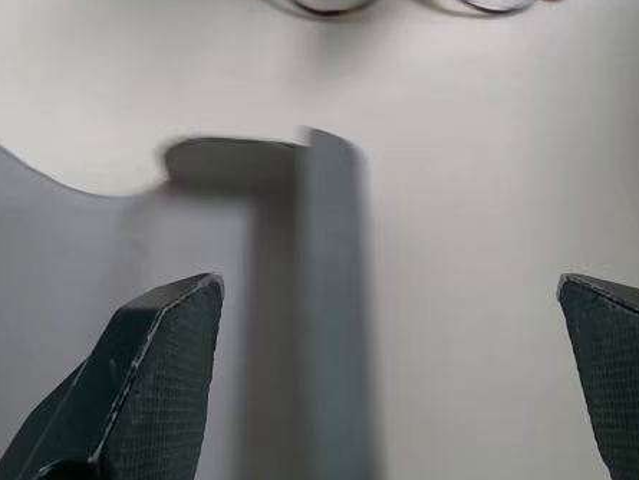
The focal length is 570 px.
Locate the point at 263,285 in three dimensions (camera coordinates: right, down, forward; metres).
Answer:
(-0.016, 0.013, 0.164)

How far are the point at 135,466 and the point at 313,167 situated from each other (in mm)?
96

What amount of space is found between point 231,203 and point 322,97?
2.16 inches

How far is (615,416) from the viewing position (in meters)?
0.081

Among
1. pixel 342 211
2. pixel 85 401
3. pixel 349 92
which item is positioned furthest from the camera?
pixel 349 92

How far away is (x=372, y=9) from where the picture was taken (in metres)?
0.229

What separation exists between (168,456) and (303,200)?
0.268 ft

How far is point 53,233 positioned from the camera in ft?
0.561

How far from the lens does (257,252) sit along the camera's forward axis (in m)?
0.169

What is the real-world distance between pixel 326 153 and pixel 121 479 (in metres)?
0.106

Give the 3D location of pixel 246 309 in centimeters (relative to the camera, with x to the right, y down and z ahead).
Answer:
(-2.0, 1.9, 15.9)

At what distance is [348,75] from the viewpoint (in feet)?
0.686

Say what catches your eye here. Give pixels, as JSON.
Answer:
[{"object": "case", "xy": [23, 255]}]

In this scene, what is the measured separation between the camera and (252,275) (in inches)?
6.51

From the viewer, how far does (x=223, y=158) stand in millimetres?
163

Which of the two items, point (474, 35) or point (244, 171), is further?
point (474, 35)

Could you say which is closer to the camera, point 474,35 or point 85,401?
point 85,401

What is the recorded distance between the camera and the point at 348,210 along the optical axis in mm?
147
